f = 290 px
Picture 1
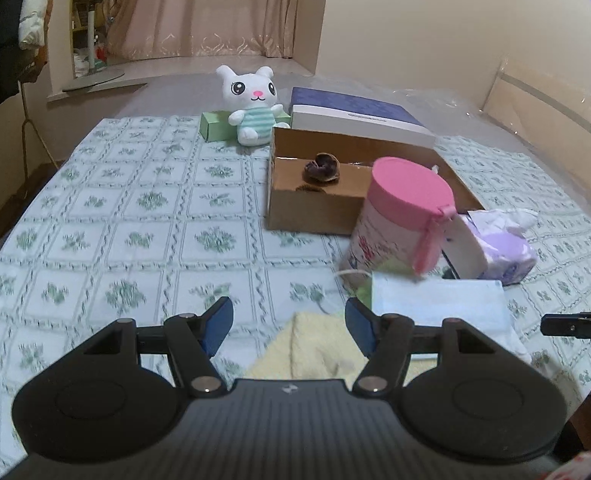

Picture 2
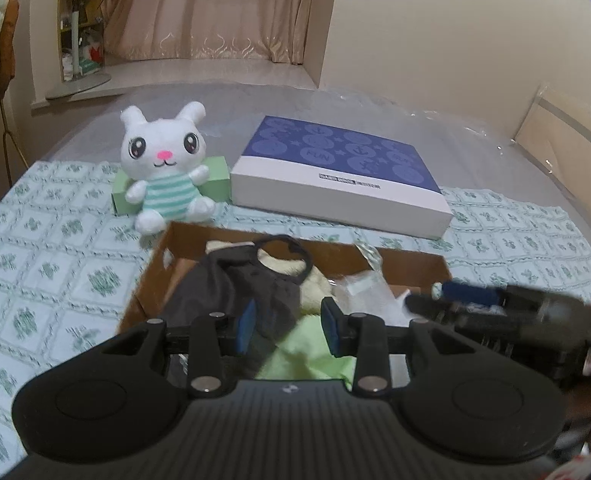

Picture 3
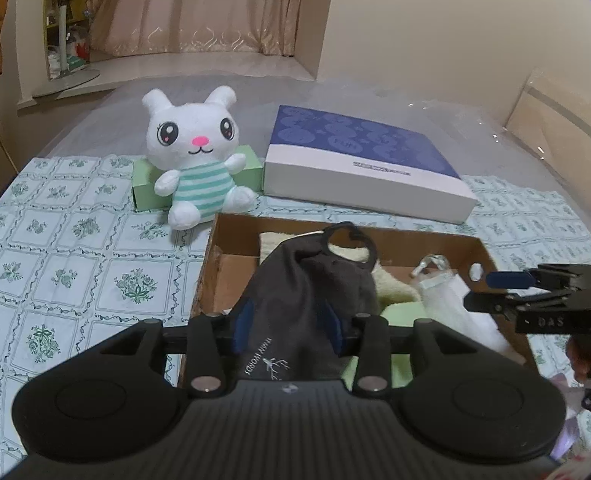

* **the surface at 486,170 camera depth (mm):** 666
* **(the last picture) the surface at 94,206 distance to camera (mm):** 342
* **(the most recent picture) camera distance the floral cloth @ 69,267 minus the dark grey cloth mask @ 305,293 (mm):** 39
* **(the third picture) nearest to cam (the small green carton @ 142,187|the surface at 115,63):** small green carton @ 142,187
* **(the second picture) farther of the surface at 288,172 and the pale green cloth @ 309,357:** surface at 288,172
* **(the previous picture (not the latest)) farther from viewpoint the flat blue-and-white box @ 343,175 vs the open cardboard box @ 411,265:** flat blue-and-white box
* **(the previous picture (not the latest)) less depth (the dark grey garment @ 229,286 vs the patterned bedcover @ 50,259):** dark grey garment
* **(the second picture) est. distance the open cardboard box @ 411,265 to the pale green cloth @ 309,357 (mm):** 190
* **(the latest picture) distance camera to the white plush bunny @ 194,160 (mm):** 307
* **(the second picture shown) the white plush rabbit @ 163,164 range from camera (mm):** 328
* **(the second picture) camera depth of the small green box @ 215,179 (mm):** 412
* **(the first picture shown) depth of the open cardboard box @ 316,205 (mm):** 347
